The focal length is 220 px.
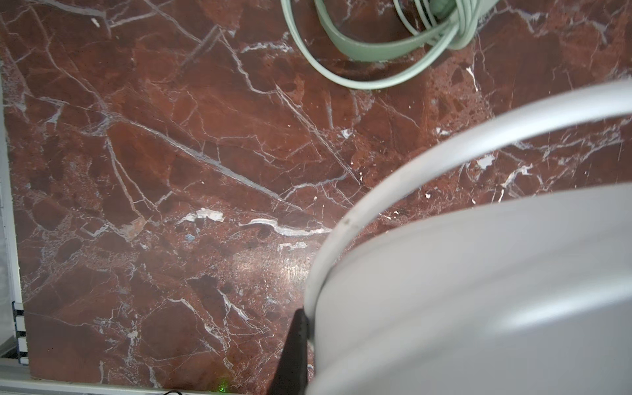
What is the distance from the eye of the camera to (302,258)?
0.28m

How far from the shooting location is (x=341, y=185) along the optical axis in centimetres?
26.6

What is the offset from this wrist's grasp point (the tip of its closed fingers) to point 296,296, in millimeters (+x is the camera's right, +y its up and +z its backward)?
(-23, -70, -193)

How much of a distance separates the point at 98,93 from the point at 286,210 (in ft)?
0.77

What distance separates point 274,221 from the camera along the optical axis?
0.27m

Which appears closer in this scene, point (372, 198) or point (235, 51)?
point (372, 198)

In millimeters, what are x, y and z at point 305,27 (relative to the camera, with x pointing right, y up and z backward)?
(-10, 169, -236)

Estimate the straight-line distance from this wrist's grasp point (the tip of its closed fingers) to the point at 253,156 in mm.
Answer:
200

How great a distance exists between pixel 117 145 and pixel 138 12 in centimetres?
13.1

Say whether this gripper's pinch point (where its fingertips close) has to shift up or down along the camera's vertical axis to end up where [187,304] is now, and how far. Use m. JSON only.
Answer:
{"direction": "down", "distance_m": 0.079}

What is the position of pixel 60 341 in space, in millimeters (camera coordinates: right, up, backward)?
(-327, -174, -284)

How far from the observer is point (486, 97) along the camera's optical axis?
256 millimetres

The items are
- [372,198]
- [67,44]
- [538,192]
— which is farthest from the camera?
[538,192]

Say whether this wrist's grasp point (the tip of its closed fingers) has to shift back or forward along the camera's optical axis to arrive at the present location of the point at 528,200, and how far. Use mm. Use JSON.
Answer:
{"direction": "back", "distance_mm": 35}

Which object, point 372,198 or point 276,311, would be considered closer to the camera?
point 372,198

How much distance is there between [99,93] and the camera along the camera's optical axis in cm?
23.9

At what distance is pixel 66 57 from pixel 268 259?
0.968 feet

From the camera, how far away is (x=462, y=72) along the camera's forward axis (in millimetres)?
250

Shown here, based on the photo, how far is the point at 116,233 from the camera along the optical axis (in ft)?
0.87

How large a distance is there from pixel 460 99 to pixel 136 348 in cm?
49.8

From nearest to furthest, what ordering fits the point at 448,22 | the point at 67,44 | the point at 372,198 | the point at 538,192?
the point at 372,198, the point at 448,22, the point at 67,44, the point at 538,192

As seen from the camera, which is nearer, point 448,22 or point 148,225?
point 448,22

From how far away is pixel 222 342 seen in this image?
294 millimetres

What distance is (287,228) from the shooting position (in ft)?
0.89

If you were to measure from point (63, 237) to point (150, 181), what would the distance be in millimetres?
125

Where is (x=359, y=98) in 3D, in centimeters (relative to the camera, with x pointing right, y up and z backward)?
(5.1, 10.4, -25.0)

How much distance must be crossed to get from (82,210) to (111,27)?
19.2 centimetres
